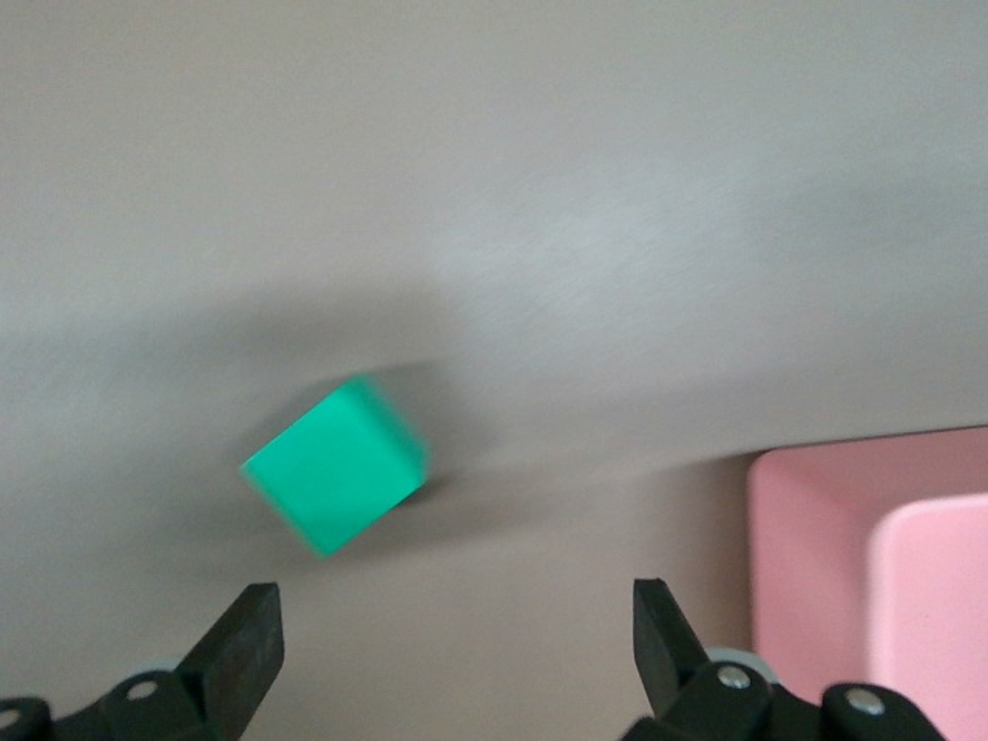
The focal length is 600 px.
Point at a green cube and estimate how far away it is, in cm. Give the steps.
Location: (348, 462)
Edge pixels: (301, 419), (379, 516)
Apparent size = sqrt((379 - 301)^2 + (516 - 419)^2) = 124 px
True size ≈ 4.9 cm
Depth = focal length * true size / apparent size = 600 * 4.9 / 124 = 23.7 cm
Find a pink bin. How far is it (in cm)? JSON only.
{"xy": [869, 528], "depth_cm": 19.8}
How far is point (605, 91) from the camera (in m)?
0.268
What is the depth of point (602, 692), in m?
0.310
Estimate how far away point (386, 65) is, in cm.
25.9
